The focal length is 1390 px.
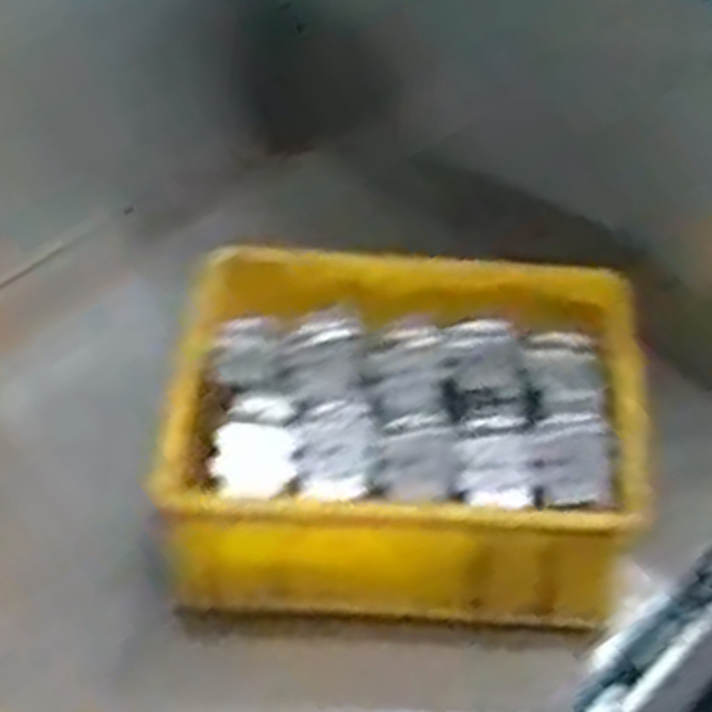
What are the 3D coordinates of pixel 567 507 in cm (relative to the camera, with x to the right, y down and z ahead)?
(14.2, 10.1, 93.3)

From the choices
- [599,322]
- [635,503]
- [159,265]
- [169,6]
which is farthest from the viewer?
[159,265]

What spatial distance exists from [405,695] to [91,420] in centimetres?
34.6

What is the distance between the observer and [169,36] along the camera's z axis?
48.04 inches

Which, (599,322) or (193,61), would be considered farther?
(193,61)

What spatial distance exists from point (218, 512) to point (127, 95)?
1.604 feet

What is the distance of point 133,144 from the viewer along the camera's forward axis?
4.232 ft

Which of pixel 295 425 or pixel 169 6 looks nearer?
pixel 295 425

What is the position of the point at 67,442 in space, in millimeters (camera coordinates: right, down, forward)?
(-234, 70, 1147)

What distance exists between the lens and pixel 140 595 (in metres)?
1.01

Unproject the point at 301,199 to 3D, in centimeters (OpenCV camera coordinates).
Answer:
(-5.1, -14.6, 128.6)

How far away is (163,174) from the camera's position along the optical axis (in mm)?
1299

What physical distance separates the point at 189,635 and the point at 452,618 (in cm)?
18.7

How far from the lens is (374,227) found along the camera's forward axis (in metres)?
1.27

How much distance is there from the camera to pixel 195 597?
38.95 inches

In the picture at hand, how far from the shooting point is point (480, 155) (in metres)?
1.18

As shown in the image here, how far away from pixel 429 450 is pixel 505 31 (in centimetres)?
34.8

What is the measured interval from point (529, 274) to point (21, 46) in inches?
20.56

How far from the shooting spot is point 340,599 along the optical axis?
38.40 inches

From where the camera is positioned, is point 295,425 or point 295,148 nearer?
point 295,425

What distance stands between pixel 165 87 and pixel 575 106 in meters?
0.38

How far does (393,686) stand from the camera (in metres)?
1.00

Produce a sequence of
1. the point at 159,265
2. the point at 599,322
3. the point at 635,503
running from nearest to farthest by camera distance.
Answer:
the point at 635,503
the point at 599,322
the point at 159,265
